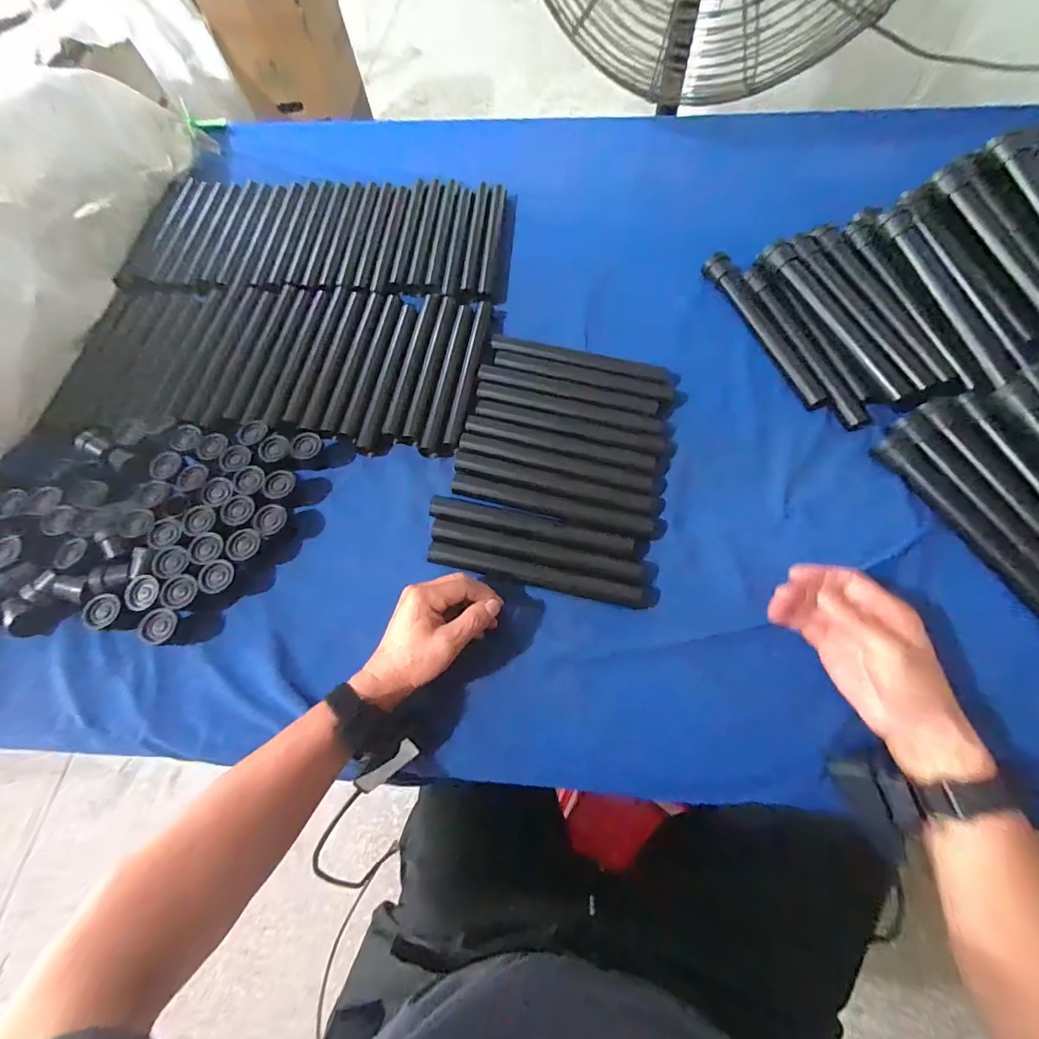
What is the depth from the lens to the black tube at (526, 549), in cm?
47.9
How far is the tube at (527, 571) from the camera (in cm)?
46.8
